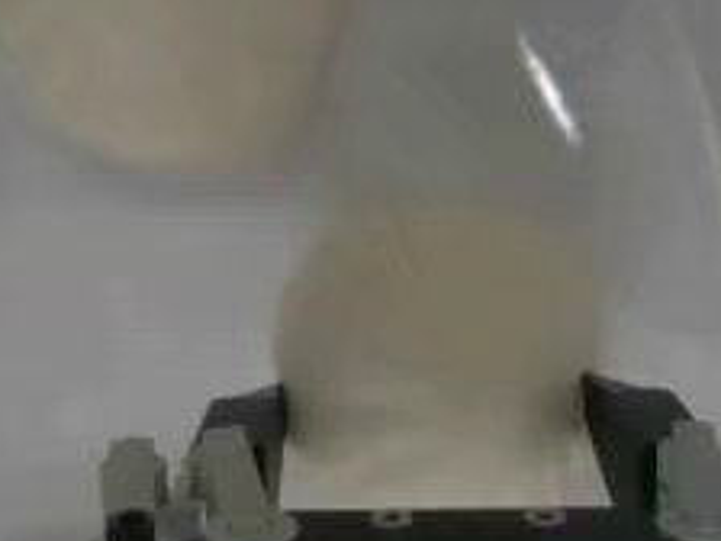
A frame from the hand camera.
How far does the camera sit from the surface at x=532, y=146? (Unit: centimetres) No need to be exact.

27 centimetres.

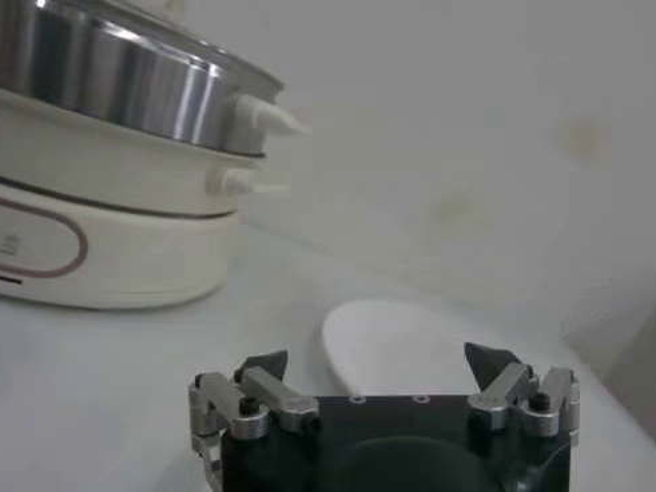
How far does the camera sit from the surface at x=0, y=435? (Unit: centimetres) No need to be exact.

23 centimetres.

